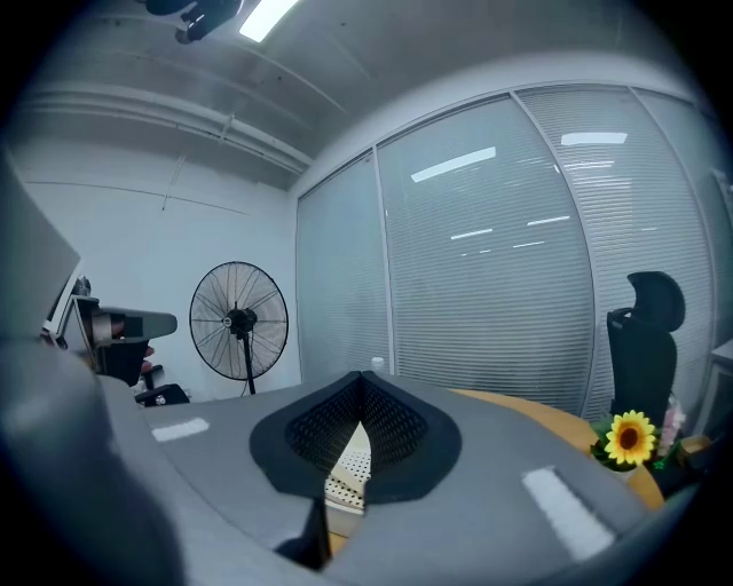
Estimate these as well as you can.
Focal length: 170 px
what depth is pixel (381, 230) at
106.6 centimeters
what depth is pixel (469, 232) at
76.8 centimeters
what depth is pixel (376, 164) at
110.6 centimeters
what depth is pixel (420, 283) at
91.7 centimeters
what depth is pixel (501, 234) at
67.4 centimeters
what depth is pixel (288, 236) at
177.6 centimeters
